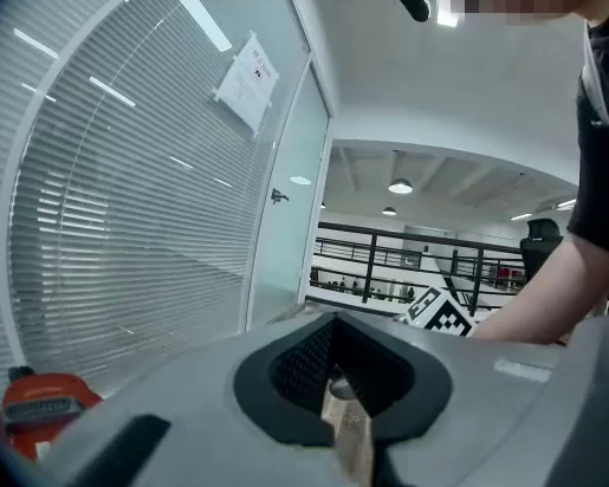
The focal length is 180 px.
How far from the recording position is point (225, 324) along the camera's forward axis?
95.6cm

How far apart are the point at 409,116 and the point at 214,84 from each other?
2407 millimetres

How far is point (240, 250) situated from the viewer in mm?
987

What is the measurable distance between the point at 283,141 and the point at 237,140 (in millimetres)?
423

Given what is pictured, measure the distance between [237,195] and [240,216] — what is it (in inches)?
4.58

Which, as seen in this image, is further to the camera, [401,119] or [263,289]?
[401,119]

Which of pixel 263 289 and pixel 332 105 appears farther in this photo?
pixel 332 105

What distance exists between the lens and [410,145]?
1808 millimetres

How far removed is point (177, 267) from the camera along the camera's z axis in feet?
2.102

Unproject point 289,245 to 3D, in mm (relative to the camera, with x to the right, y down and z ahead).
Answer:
(-134, 16, 1556)

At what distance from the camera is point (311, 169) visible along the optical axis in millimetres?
1717

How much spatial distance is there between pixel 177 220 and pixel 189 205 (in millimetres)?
75

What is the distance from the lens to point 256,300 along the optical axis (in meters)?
1.201

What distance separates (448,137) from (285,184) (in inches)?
85.85

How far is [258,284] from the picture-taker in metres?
1.201

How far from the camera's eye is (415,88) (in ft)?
5.688

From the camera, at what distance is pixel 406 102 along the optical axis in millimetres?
1792

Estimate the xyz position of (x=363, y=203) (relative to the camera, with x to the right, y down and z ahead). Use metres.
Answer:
(2.208, -1.487, 6.310)

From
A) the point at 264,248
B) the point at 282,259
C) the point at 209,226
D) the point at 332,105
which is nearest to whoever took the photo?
the point at 209,226

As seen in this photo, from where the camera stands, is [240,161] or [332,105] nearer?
[240,161]

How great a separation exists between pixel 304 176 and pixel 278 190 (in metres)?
0.464

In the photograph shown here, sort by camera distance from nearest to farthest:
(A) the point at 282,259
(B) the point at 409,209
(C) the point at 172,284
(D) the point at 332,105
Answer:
(C) the point at 172,284 → (A) the point at 282,259 → (D) the point at 332,105 → (B) the point at 409,209

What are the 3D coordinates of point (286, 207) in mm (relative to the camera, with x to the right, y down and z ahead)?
(-144, -285, 1398)
